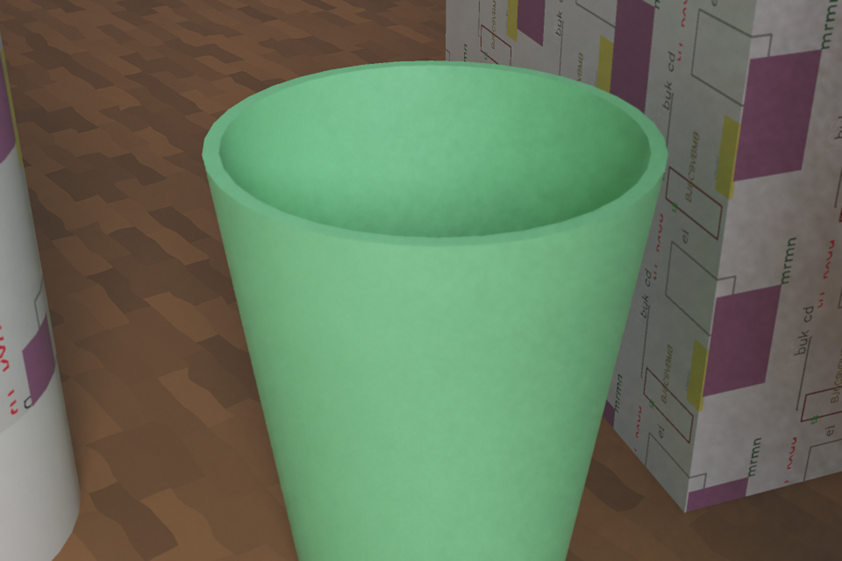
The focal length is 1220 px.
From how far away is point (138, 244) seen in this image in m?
0.40

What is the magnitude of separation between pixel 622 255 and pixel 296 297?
5.6 centimetres

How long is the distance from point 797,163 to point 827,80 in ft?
0.06

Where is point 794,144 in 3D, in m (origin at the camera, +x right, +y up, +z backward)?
(0.075, 0.027, -0.245)

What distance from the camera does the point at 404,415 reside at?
0.694ft

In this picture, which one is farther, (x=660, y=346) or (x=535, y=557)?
(x=660, y=346)

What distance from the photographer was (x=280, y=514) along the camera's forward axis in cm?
28.6

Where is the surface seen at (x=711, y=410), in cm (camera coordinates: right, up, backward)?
(6.5, -2.9, -27.3)

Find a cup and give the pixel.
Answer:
(433, 335)

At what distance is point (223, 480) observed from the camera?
297 millimetres

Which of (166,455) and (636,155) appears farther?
(166,455)

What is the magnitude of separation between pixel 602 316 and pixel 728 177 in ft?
0.16

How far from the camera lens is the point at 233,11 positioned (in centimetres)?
62.4

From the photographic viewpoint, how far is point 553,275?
0.20m

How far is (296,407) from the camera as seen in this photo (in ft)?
0.73

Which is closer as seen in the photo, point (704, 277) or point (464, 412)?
point (464, 412)

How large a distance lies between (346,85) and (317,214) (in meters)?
0.03

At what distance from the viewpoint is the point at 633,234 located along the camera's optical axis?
0.687 feet
